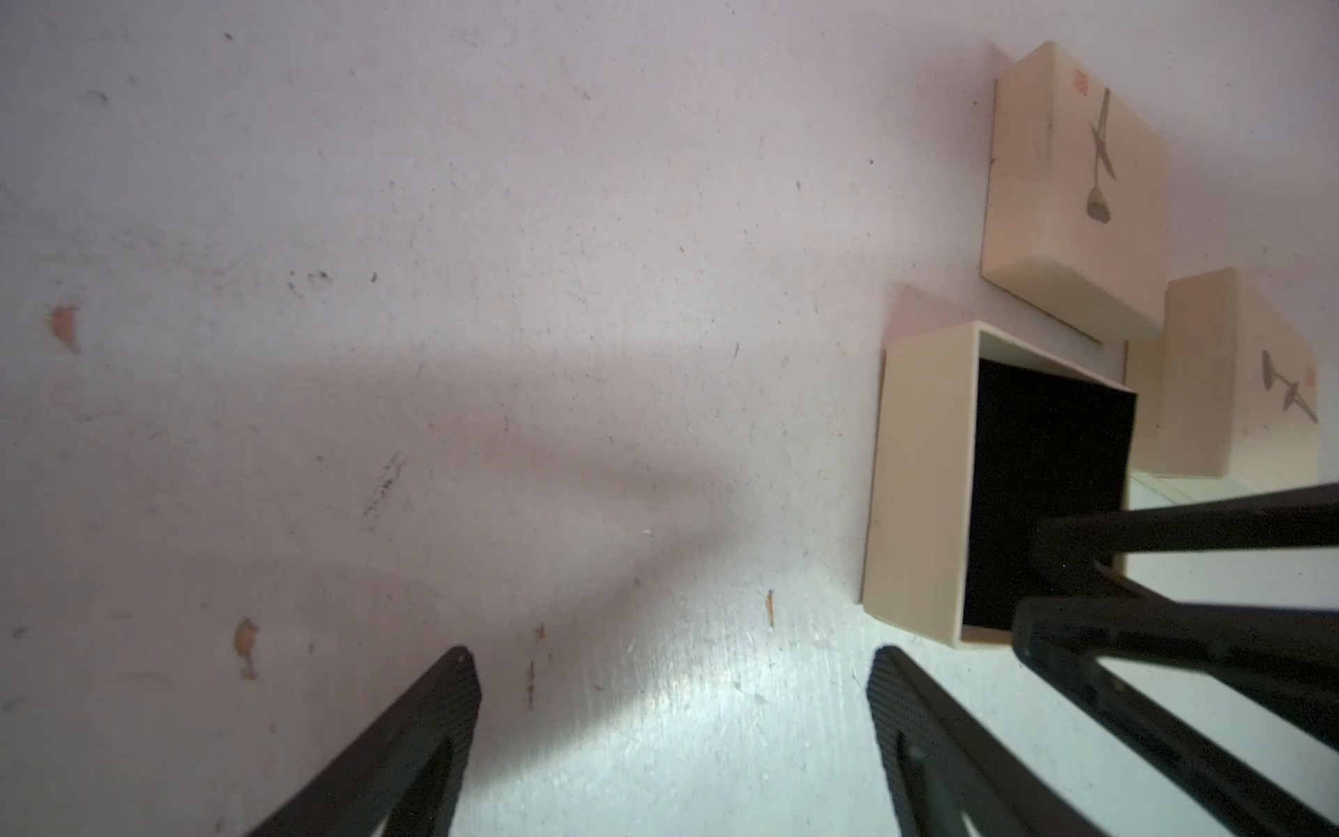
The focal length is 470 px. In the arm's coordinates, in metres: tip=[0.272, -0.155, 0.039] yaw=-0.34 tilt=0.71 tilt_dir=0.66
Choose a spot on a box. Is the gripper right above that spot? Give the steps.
Box: pixel (1076, 199)
Where the gripper would land: (625, 633)
Offset right in the picture ≈ 0.173 m
Offset up in the picture ≈ 0.135 m
Picture right, in the arm's axes = (cos(yaw), sin(yaw)) = (cos(-0.34), sin(-0.34)) = (0.943, -0.333)
Picture up, in the arm's axes = (-sin(yaw), cos(yaw)) = (0.333, 0.943)
Move = offset right · picture right + offset up · picture up = 0.173 · (0.943, -0.333) + 0.135 · (0.333, 0.943) = (0.208, 0.070) m
New position = tip + move = (0.272, -0.155) + (0.208, 0.070) = (0.480, -0.085) m
Distance to move = √(0.208² + 0.070²) = 0.219 m
Lined up (within 0.02 m)? 0.219 ≥ 0.02, so no
